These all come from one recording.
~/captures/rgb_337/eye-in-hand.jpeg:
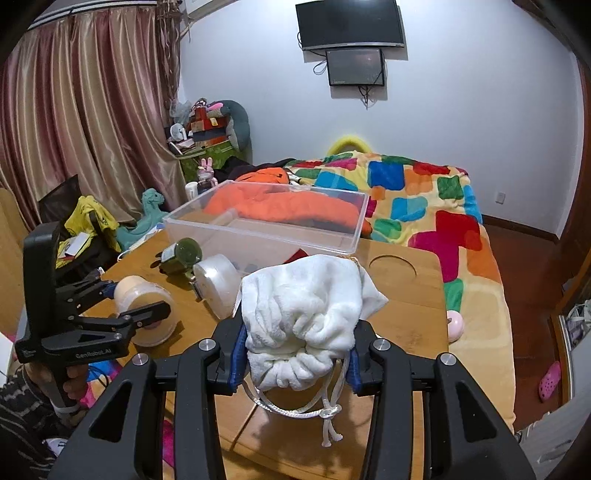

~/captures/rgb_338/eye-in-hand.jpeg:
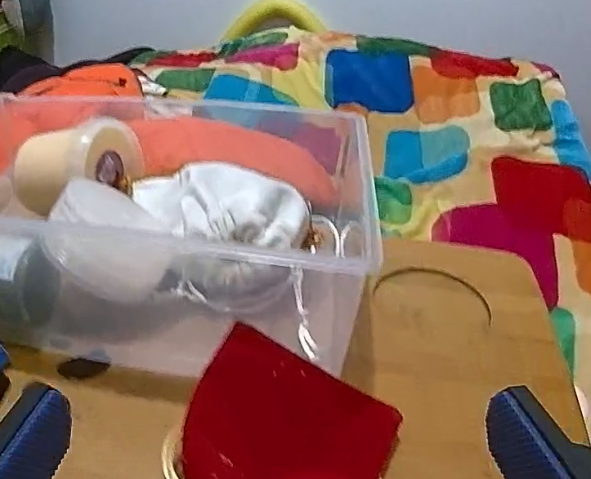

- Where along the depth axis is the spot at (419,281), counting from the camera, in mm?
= 295
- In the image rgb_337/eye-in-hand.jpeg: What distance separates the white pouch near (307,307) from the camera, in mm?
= 84
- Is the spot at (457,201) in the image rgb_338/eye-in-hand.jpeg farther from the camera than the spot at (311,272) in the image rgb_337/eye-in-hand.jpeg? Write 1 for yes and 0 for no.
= 1
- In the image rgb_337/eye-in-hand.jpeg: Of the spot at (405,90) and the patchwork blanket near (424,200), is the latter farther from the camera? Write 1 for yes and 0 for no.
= 0
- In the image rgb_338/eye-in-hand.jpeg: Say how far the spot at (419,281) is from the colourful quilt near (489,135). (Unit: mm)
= 464
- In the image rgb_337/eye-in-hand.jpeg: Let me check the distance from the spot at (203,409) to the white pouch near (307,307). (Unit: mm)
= 52
